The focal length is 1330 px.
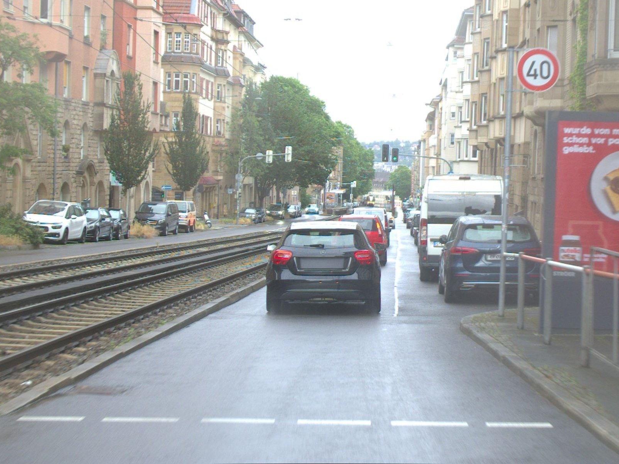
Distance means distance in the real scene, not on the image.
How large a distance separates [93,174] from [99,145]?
286 cm

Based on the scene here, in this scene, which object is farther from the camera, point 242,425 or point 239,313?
point 239,313

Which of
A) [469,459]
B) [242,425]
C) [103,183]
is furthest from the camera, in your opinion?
[103,183]

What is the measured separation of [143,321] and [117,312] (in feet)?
6.73

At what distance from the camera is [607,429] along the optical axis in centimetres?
874

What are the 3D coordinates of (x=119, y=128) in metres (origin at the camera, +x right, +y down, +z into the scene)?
(-9.91, -5.35, 69.10)

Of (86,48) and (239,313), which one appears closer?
(239,313)

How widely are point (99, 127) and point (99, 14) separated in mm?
6311

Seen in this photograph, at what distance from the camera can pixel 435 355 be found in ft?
44.8

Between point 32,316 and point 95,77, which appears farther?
point 95,77

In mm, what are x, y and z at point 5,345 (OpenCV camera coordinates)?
(-3516, 1308, 15348)

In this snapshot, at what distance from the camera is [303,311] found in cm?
1993

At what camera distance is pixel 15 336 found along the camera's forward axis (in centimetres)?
1631

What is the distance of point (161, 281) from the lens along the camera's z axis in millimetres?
27343

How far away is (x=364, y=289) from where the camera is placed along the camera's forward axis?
1949 cm

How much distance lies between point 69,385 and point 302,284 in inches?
335

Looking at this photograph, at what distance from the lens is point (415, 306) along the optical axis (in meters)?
21.2

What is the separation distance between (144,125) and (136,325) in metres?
51.9

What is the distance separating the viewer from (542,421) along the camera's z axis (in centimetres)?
966

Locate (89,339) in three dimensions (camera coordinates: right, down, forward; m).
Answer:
(-2.58, 1.25, 15.53)

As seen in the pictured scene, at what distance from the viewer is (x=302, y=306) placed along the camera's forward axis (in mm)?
20769

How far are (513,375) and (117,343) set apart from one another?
4732 mm

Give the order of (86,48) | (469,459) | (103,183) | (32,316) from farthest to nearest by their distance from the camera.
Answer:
(103,183) > (86,48) > (32,316) > (469,459)
